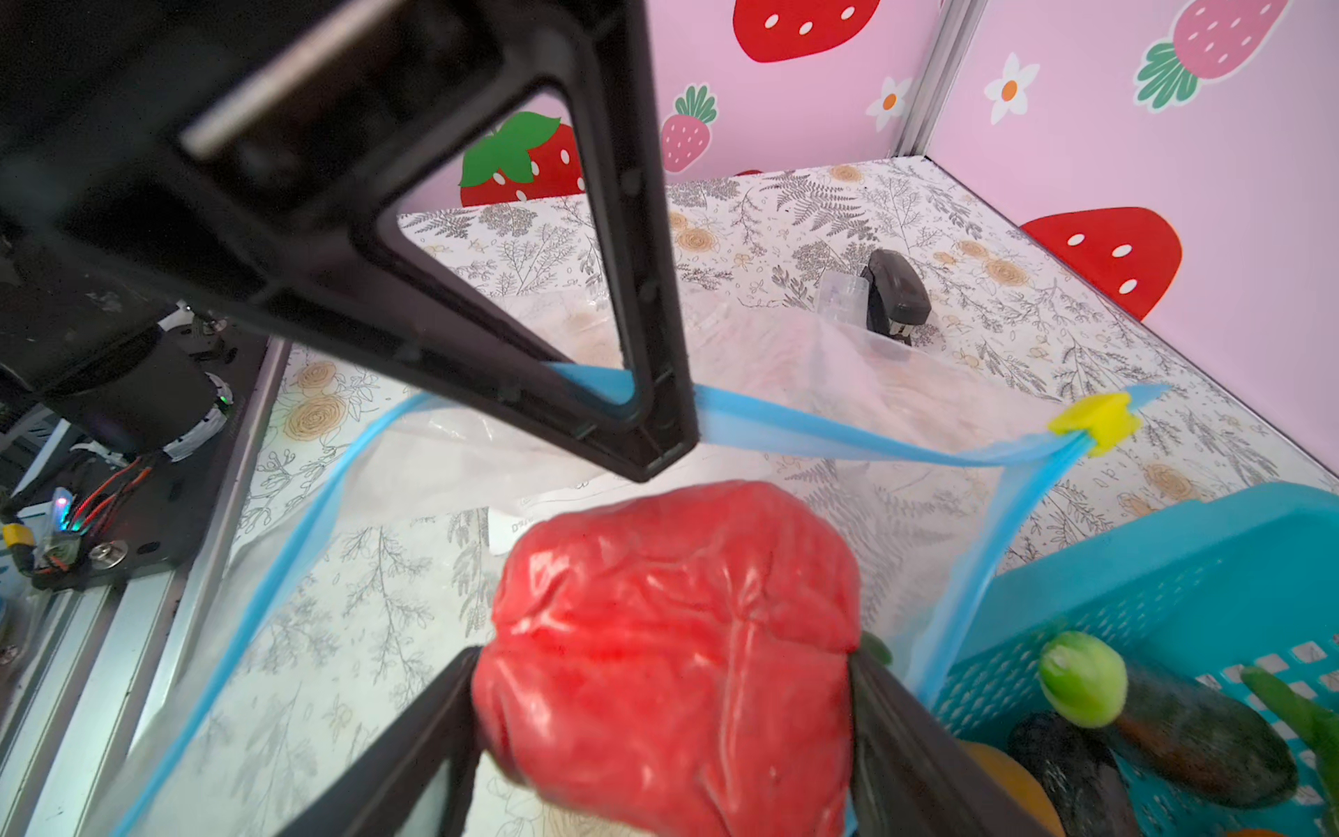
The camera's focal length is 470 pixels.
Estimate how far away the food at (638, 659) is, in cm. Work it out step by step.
True size ≈ 6.4 cm
Edge pixels: (480, 659), (846, 659)
Size in the image = 846 - 480 = 366 px
Distance from the camera = focal length × true size / size in the image = 470 × 6.4 / 366 = 8.2 cm
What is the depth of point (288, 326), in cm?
5.5
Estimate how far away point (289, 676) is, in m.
0.233
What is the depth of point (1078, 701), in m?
0.154
